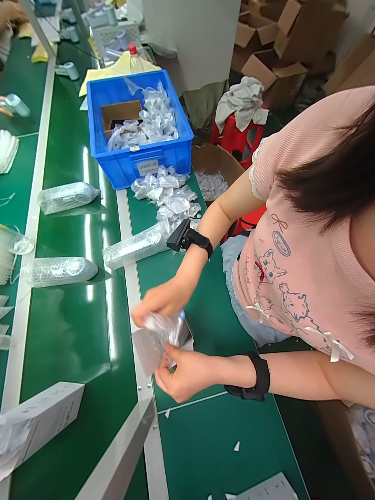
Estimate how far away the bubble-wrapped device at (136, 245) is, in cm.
55.0
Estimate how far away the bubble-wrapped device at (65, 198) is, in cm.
64.2
